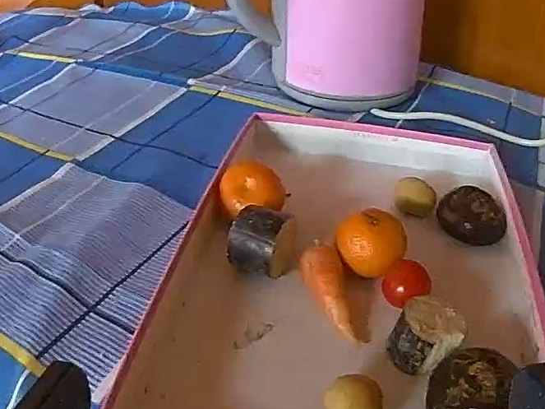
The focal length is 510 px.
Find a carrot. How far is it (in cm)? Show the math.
Pixel: (318, 264)
Edge pixels: (314, 242), (335, 326)
Size in pixels = sqrt((335 - 314)**2 + (326 - 242)**2) = 87 px
Real size ~ 4.7 cm
Distance = focal length * real size / size in pixels = 510 * 4.7 / 87 = 27.6 cm
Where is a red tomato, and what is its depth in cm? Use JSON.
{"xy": [405, 279], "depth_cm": 25.6}
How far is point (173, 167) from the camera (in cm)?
37.6
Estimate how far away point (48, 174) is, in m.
0.366
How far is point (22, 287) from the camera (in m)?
0.261
